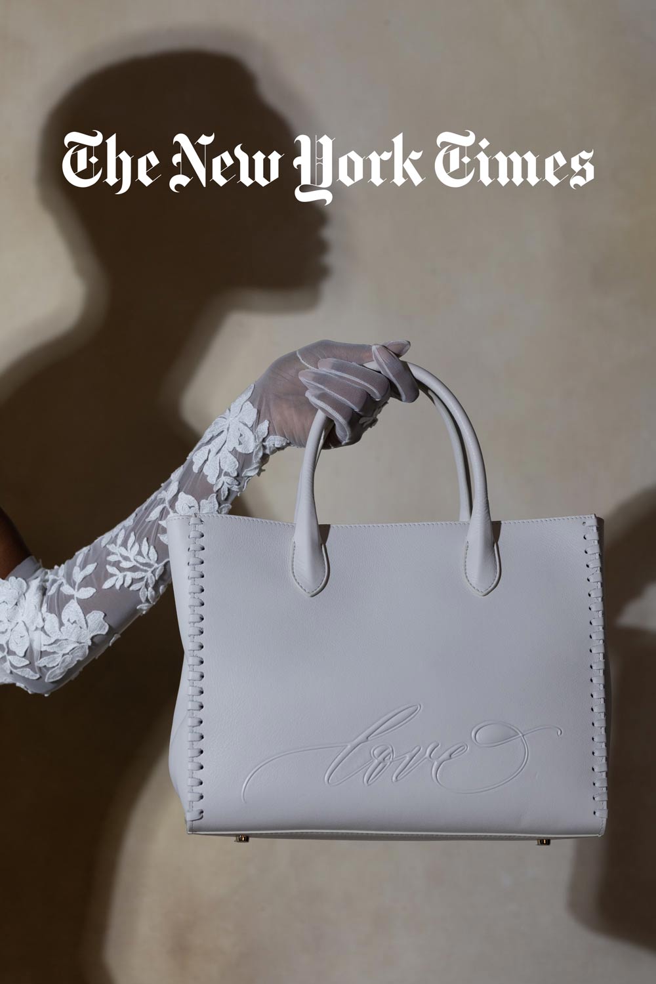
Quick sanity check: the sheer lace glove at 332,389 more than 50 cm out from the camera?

Yes

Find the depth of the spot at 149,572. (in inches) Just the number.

41.9

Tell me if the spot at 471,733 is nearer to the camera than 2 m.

Yes

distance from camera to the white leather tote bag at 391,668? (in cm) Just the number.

98.6

